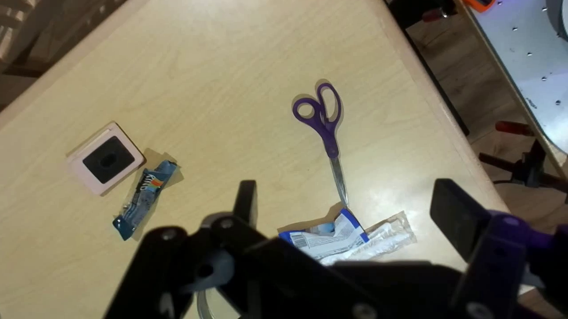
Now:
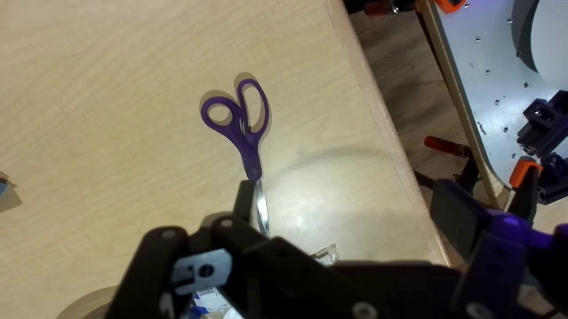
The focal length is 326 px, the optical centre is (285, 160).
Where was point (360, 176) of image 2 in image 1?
[421, 152]
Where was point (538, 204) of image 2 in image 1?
out of view
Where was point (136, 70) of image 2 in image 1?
[250, 85]
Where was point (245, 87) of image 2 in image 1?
[322, 89]
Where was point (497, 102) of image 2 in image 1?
[544, 78]
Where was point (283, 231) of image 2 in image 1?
[358, 199]
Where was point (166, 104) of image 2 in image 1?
[269, 107]
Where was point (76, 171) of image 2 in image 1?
[215, 156]
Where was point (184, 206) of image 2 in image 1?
[284, 179]
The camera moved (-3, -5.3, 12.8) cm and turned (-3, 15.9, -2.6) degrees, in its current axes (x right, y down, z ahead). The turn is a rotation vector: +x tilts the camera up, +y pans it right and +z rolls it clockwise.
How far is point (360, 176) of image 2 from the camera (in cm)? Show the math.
In image 1: (421, 152)
Lens distortion: small
Without the rotation = (421, 152) rotated by (3, -15.9, 2.6) degrees = (324, 140)
Disparity in x = 324 − 360 = -36 px
Pixels from centre = 324 − 285 = 39 px
Depth = (focal length × move right − pixels from centre × move ahead) / disparity = (326 × (-3) − 39 × 12.8) / (-36) = (-978 − 499.2) / (-36) = -1477.2 / (-36) = 41.0 cm
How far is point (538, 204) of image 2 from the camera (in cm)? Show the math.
In image 1: out of view, so can't triangulate
Depth by eye ≈ 46.7 cm
